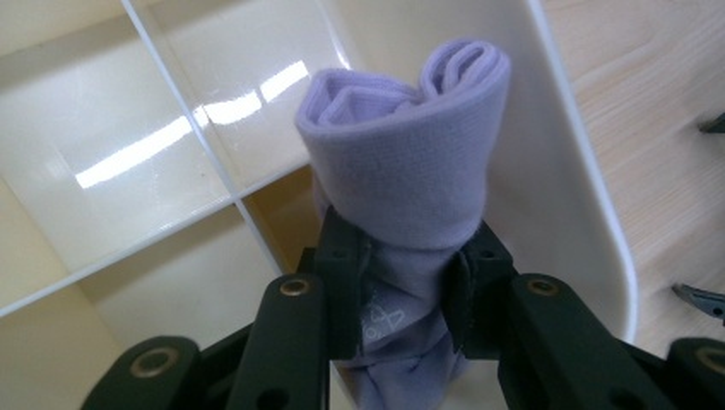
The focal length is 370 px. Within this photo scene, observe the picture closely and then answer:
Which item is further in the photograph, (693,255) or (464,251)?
(693,255)

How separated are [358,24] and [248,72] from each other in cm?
3.9

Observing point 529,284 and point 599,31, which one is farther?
point 599,31

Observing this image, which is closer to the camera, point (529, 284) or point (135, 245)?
point (529, 284)

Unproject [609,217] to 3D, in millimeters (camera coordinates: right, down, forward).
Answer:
(45, 2, 67)

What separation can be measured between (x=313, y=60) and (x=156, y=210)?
71 mm

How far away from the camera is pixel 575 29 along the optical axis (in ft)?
0.51

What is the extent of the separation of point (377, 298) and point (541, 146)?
0.05 metres

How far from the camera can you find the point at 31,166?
0.10 metres

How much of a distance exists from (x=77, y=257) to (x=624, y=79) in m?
0.22

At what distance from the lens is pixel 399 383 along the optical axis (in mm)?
93

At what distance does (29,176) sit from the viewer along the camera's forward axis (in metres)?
0.10

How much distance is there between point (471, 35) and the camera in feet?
0.21

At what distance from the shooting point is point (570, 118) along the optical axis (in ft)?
0.21

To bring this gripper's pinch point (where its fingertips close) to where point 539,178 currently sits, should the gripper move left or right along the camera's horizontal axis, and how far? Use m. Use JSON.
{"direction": "right", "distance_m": 0.027}

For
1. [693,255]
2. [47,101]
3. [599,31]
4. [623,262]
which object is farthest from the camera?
[693,255]

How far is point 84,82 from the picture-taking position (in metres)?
0.11

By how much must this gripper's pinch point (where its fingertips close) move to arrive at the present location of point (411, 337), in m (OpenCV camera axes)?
(0.002, 0.025, -0.022)

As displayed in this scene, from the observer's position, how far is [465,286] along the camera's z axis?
3.02 inches

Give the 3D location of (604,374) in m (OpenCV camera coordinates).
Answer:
(0.032, 0.023, 0.049)

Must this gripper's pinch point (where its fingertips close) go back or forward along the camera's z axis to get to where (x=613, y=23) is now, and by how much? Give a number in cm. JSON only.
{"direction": "forward", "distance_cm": 4.7}

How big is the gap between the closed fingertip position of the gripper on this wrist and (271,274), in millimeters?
45

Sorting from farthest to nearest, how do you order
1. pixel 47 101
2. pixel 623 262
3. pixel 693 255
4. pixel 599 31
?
pixel 693 255 > pixel 599 31 > pixel 47 101 > pixel 623 262

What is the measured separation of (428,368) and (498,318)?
0.088 feet

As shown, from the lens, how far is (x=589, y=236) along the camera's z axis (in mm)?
72

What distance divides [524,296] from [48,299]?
0.380 ft

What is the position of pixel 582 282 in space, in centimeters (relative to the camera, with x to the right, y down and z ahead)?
(4.3, 1.5, 7.2)
